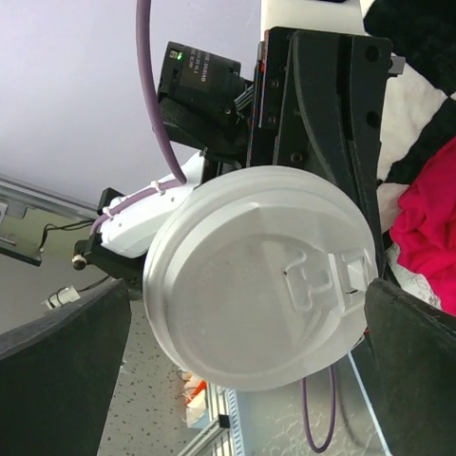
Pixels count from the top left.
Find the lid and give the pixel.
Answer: (252, 275)
